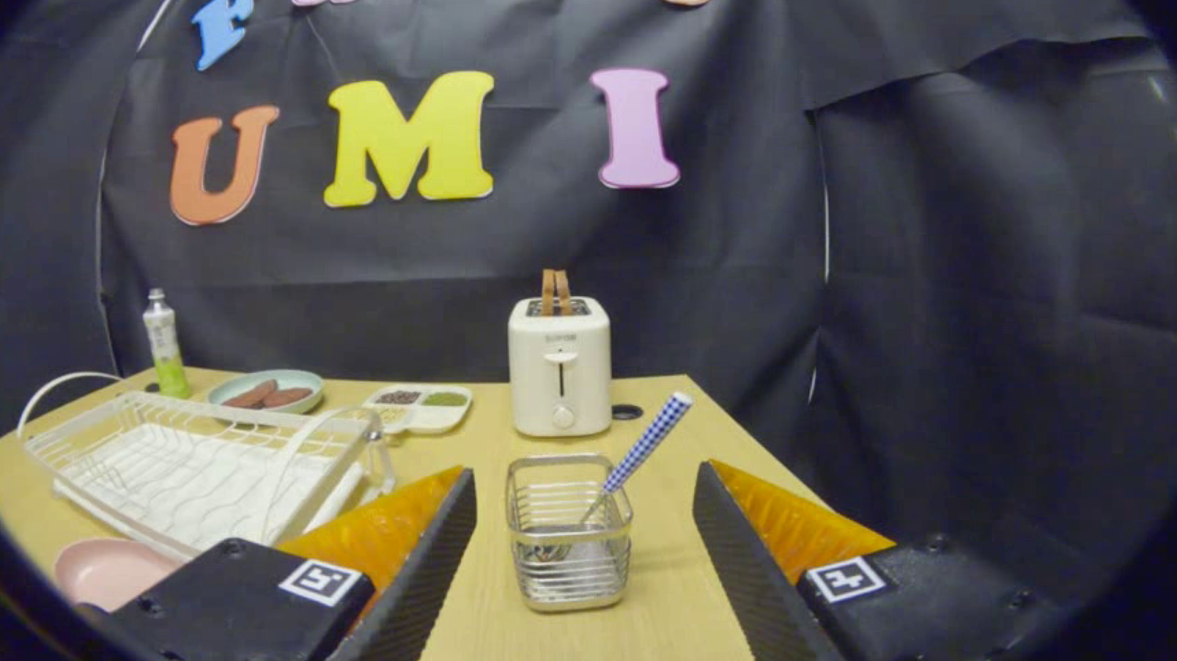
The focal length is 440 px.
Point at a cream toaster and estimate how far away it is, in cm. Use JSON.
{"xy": [559, 346], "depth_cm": 50.6}
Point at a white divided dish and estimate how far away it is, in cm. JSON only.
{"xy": [425, 417], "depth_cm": 55.1}
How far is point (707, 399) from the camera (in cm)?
64.5
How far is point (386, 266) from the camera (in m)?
0.798
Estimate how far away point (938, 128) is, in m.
0.506
